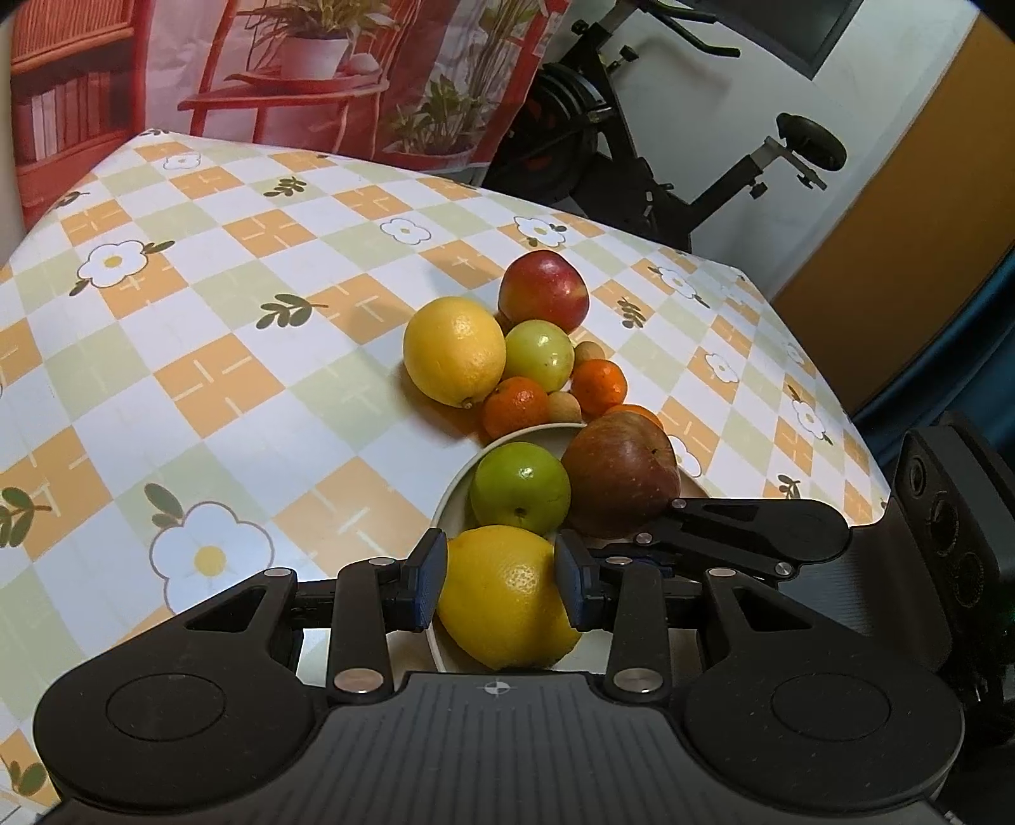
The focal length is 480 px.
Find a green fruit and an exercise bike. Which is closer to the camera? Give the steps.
Green fruit: pixel (519, 485), depth ≈ 19.8 cm
Exercise bike: pixel (547, 158), depth ≈ 126.0 cm
Comparison: 19.8 < 126.0
Closer: green fruit
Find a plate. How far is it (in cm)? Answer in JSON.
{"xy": [555, 433], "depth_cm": 24.5}
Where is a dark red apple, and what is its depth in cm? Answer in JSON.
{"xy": [622, 462], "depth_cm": 21.0}
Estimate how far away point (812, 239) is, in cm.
114.9
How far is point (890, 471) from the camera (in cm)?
69.4
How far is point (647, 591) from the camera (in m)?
0.088
